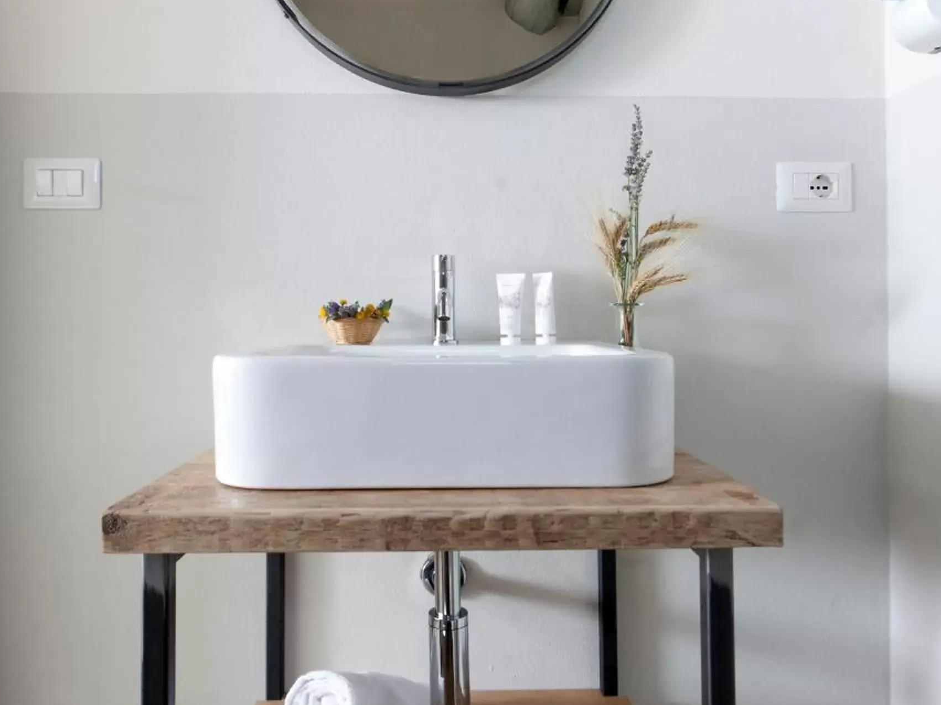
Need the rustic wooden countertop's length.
About 0.69 m
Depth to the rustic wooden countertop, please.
About 1.21 m
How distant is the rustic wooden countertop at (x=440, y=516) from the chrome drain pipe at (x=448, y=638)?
About 0.40 m
